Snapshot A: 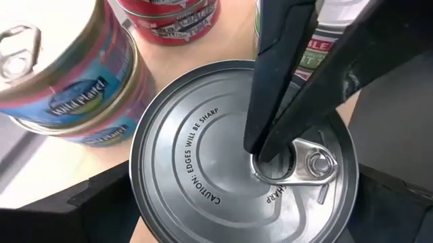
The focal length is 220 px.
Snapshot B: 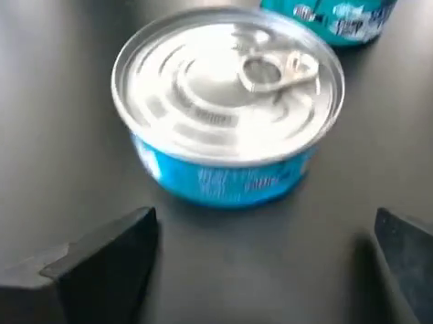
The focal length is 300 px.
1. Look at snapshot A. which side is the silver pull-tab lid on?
left
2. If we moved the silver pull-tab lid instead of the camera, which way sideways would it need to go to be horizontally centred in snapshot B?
left
